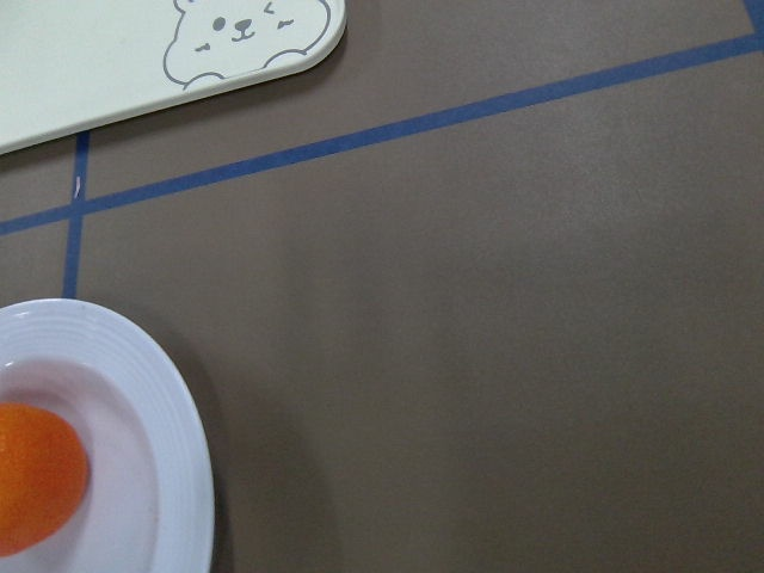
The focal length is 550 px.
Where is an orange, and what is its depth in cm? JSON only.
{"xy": [43, 460], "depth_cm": 25.8}
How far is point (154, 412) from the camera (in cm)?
25.6
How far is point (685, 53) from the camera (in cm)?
27.2
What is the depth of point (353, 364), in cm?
27.1
